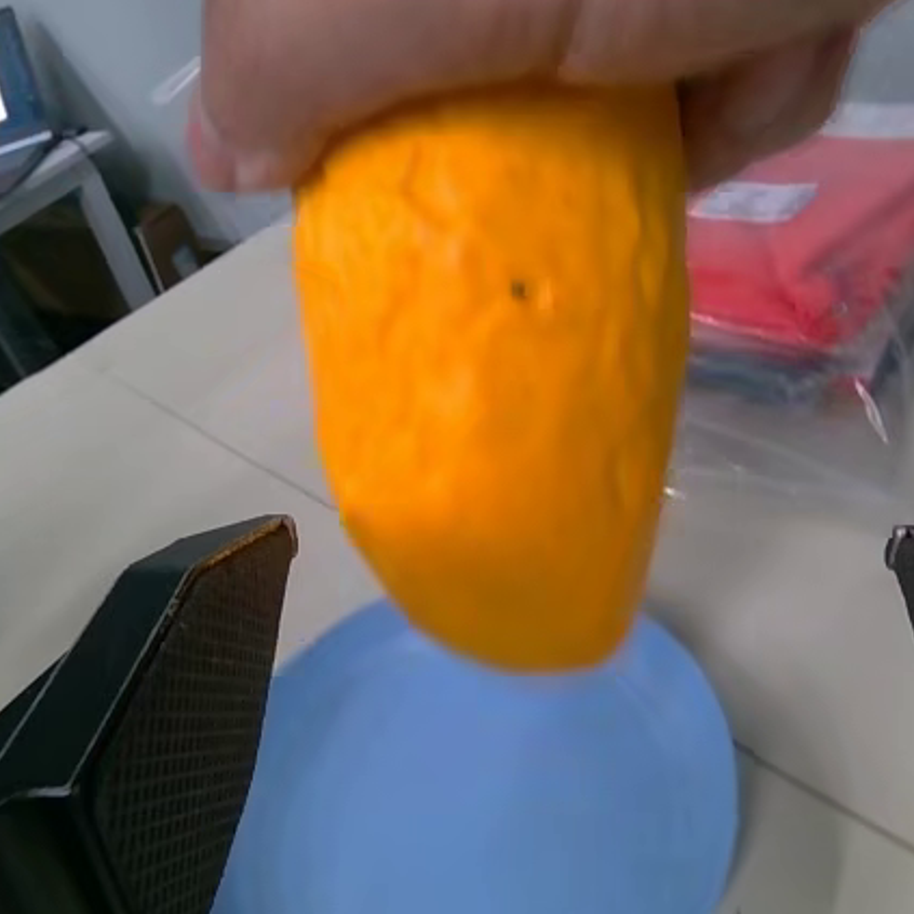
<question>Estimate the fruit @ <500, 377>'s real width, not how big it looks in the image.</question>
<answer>0.046 m</answer>
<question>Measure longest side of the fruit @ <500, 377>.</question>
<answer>0.069 m</answer>
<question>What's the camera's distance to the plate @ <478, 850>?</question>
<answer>0.300 m</answer>
